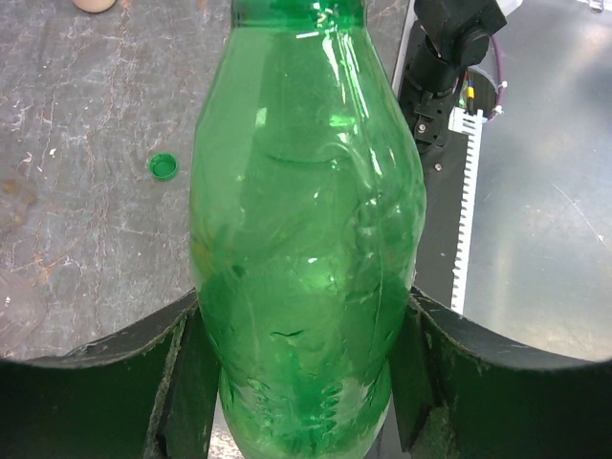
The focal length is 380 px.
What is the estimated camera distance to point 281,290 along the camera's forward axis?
0.083 metres

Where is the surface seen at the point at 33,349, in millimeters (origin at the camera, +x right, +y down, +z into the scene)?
(-258, 111, 344)

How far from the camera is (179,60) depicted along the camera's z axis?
468mm

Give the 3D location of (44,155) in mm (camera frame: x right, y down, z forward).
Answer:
(-292, -82, 405)

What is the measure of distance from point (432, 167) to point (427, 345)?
40.3cm

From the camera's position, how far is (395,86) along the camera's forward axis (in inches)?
19.45

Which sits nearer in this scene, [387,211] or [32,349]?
[387,211]

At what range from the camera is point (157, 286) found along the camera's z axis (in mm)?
377

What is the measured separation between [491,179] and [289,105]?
18.05 inches

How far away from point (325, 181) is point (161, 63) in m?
0.474

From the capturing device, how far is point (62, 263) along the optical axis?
37.2cm

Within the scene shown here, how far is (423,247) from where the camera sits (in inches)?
16.76

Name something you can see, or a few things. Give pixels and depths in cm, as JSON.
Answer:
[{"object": "green cap", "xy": [164, 166], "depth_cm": 41.6}]

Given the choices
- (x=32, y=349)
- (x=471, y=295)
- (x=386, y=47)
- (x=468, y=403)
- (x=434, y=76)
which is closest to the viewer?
(x=468, y=403)

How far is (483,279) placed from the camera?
423 millimetres

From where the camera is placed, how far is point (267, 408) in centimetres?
10.3

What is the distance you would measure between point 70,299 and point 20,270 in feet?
0.192

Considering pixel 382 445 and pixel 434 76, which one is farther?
pixel 434 76
